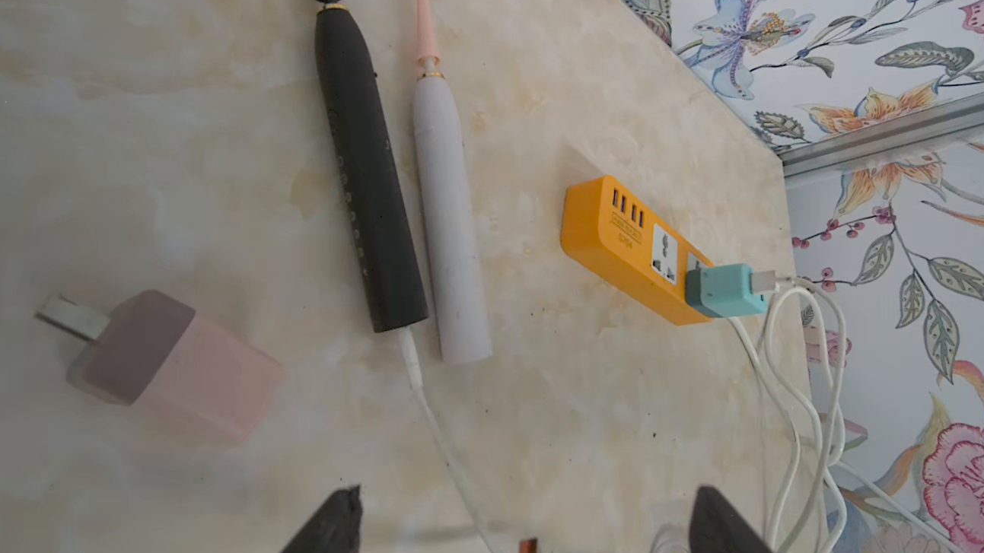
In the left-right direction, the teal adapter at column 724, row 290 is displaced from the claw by 13.7 centimeters right.
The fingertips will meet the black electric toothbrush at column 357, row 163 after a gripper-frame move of 7.2 centimeters left, 1.3 centimeters up and 14.4 centimeters forward.
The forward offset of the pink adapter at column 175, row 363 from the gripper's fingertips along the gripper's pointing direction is 4.8 centimeters.
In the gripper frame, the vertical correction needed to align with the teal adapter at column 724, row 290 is 10.9 centimeters down.
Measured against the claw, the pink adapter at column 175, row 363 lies left.
